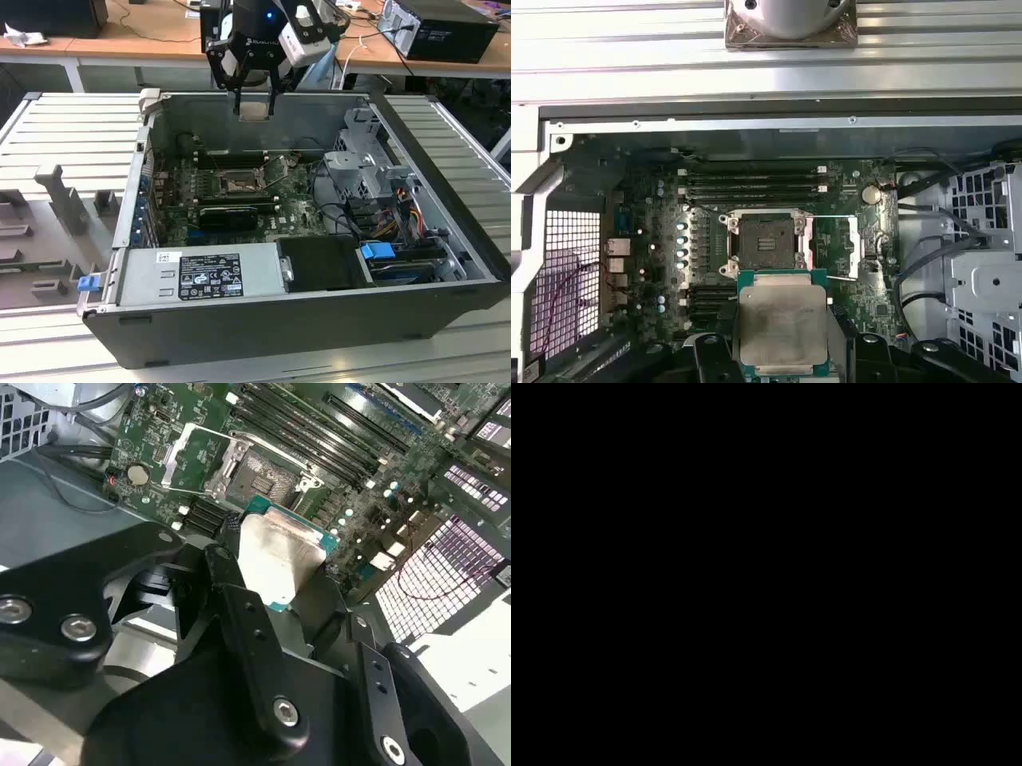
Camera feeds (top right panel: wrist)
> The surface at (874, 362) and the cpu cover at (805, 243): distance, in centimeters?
23.4 centimeters
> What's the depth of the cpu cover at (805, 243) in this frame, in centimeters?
33.1 centimeters
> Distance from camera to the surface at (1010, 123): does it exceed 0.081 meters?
Yes
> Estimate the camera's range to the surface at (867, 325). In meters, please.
0.334 meters
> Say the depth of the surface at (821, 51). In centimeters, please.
38.3 centimeters
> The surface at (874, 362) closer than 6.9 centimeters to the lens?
No
